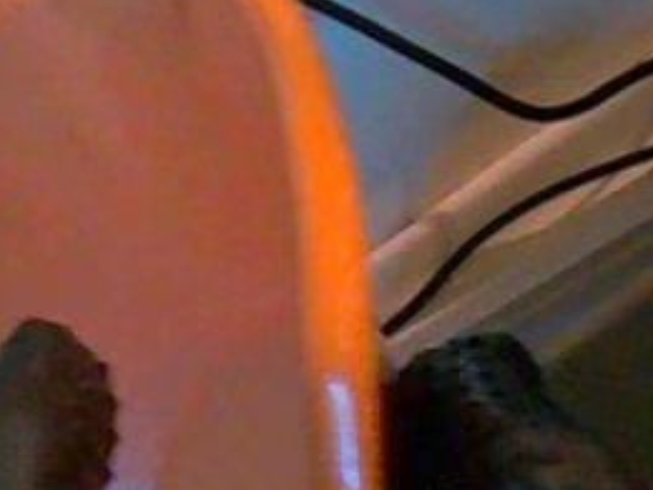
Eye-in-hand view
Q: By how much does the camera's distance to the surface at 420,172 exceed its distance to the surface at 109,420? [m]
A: 0.42
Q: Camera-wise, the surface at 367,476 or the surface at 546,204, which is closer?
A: surface at 367,476
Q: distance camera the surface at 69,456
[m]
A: 0.08
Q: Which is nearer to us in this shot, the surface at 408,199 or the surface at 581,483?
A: surface at 581,483
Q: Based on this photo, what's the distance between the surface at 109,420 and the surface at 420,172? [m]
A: 0.43
